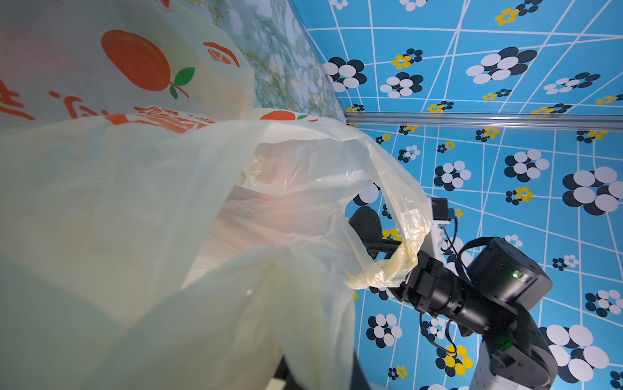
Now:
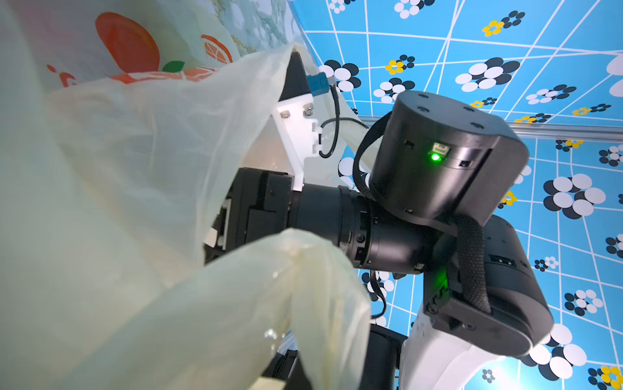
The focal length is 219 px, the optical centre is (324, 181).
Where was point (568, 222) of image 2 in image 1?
[589, 218]
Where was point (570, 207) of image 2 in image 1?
[593, 202]
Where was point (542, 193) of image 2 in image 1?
[561, 188]
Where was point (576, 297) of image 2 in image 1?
[598, 298]
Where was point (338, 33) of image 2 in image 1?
[342, 29]
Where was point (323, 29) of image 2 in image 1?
[326, 26]
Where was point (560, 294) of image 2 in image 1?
[580, 294]
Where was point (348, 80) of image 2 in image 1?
[354, 76]
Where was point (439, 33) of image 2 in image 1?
[448, 24]
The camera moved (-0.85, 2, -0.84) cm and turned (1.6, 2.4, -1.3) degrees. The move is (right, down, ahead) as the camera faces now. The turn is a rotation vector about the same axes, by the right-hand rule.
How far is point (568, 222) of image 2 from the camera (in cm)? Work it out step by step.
Match in image 1: (589, 218)
Lens distortion: small
With the camera's turn undone = (589, 218) rotated by (-1.6, -2.4, 1.3) degrees = (568, 228)
Shift in y = 228 - 222 = 6 px, too small to triangulate
Estimated depth: about 66.5 cm
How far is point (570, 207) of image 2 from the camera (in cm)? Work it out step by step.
Match in image 1: (593, 202)
Lens distortion: small
With the camera's turn undone = (593, 202) rotated by (-1.6, -2.4, 1.3) degrees = (571, 213)
Shift in y = 213 - 207 = 6 px, too small to triangulate
Estimated depth: about 67.2 cm
